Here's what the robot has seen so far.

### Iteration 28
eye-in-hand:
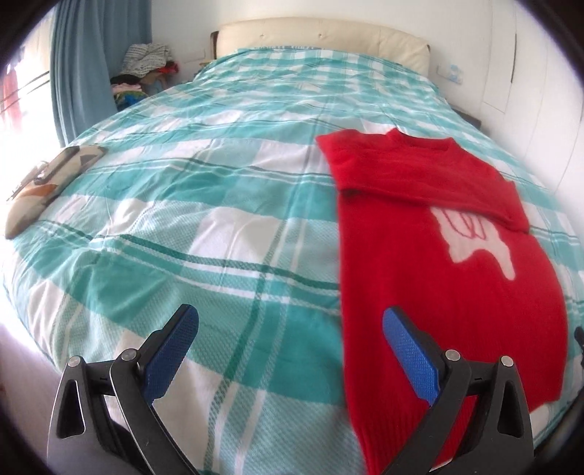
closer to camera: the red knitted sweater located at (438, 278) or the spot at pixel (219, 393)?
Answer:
Between the spot at pixel (219, 393) and the red knitted sweater located at (438, 278), the nearer to the camera turns out to be the spot at pixel (219, 393).

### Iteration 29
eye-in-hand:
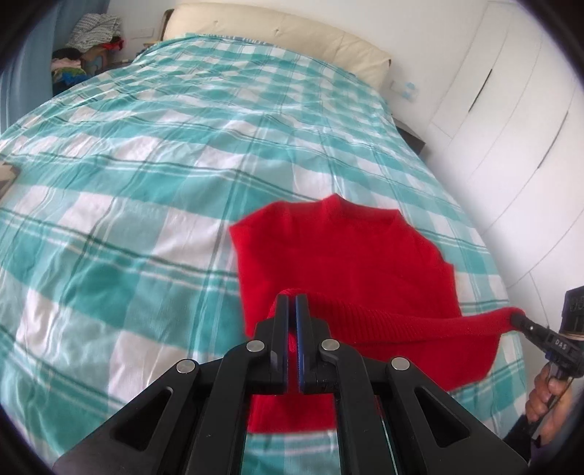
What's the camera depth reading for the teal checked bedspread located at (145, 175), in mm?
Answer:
The teal checked bedspread located at (145, 175) appears at a camera distance of 293 mm.
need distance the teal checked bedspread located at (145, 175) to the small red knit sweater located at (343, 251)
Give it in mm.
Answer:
The real-world distance between the teal checked bedspread located at (145, 175) and the small red knit sweater located at (343, 251) is approximately 326 mm.
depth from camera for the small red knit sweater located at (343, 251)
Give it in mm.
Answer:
The small red knit sweater located at (343, 251) is at a depth of 310 mm.

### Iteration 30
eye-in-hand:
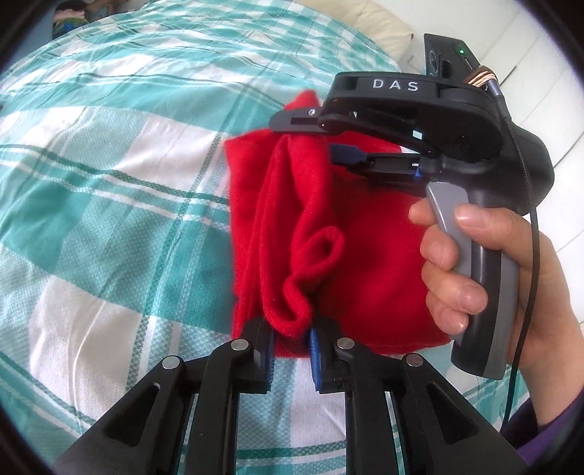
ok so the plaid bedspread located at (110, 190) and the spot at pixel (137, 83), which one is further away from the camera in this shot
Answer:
Looking at the plaid bedspread located at (110, 190) and the spot at pixel (137, 83), the one further back is the spot at pixel (137, 83).
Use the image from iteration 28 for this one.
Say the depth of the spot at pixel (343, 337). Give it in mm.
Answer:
The camera sees the spot at pixel (343, 337) at a depth of 142 mm.
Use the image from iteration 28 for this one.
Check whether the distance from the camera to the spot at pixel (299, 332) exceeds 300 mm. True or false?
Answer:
False.
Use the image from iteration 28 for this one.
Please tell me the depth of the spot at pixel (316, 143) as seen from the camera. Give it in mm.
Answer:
The camera's distance to the spot at pixel (316, 143) comes out to 342 mm.
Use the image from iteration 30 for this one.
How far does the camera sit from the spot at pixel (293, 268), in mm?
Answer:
Relative to the camera, the spot at pixel (293, 268) sits at a depth of 120 mm.
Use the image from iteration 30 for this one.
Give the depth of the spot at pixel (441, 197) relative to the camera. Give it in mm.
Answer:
The scene depth at the spot at pixel (441, 197) is 102 mm.
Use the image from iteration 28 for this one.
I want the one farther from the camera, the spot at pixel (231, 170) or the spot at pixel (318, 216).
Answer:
Between the spot at pixel (231, 170) and the spot at pixel (318, 216), the object deeper in the scene is the spot at pixel (231, 170).
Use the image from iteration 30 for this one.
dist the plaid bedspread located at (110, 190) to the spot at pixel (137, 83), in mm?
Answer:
The real-world distance between the plaid bedspread located at (110, 190) and the spot at pixel (137, 83) is approximately 179 mm.
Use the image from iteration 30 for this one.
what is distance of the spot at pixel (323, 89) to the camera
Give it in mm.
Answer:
Measured from the camera, the spot at pixel (323, 89) is 342 mm away.
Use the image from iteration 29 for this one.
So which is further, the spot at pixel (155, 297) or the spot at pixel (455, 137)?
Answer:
Of the spot at pixel (155, 297) and the spot at pixel (455, 137), the more remote from the camera is the spot at pixel (455, 137).
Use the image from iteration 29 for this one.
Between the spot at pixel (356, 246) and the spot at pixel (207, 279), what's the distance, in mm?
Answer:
distance from the spot at pixel (356, 246) to the spot at pixel (207, 279) is roughly 214 mm
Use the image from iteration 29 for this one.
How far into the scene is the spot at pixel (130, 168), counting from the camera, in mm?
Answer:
Judging by eye, the spot at pixel (130, 168) is 294 mm from the camera.
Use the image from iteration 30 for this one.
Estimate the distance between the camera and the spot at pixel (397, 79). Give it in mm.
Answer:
The distance between the lens and the spot at pixel (397, 79) is 75 mm.
